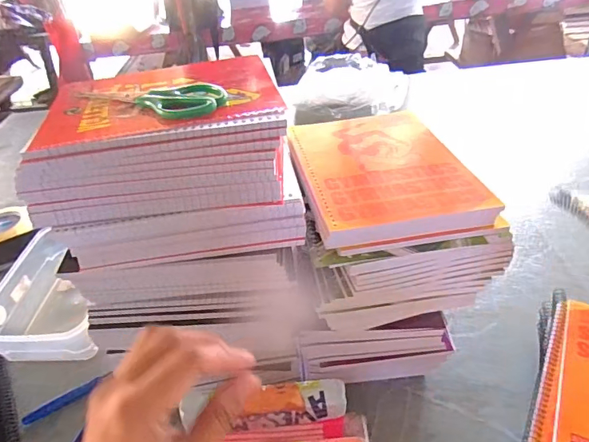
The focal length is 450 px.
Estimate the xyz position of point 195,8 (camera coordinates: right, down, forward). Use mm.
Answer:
(-458, -977, 2036)

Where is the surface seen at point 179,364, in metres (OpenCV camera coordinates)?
(-0.059, 0.073, 0.224)

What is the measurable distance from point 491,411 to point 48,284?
63.8 centimetres

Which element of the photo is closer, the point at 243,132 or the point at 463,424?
the point at 243,132

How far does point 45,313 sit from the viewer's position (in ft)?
2.215

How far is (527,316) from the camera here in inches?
23.59

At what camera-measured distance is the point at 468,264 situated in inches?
15.78

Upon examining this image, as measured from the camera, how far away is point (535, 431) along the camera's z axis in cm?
40.8

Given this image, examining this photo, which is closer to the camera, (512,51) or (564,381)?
(564,381)

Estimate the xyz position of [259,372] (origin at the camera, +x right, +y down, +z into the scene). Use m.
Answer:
(-0.040, 0.168, 0.499)

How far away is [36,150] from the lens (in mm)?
320

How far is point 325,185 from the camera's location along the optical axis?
41.1 centimetres

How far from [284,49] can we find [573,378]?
2465 mm

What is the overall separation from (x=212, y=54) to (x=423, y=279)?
2.050 meters

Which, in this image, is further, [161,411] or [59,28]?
[59,28]

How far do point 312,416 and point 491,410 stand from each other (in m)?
0.228

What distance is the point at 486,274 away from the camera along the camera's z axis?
41.6cm

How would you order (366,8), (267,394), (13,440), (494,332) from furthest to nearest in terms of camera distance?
(366,8) > (494,332) > (13,440) > (267,394)

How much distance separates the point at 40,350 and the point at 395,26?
1841 mm

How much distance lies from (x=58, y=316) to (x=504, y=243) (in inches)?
25.26

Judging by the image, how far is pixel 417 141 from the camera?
18.61 inches

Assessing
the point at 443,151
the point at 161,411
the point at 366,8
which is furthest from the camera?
the point at 366,8

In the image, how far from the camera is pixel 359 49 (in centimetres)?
187.3
